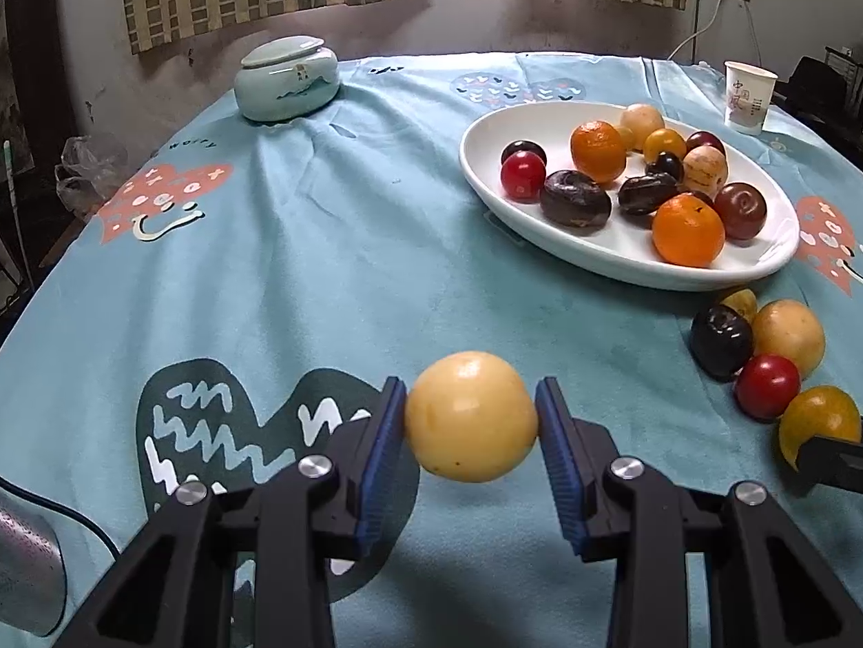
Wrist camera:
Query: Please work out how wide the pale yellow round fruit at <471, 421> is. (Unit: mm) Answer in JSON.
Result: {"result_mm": 35}
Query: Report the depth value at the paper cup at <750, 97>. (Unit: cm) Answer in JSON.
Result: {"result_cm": 40}
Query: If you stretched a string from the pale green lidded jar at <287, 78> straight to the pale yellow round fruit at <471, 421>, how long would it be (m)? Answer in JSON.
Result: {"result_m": 0.46}
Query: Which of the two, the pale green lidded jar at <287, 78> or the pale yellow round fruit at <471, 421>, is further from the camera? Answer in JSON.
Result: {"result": "pale green lidded jar"}
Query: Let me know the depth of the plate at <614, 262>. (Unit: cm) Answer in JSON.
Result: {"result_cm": 19}
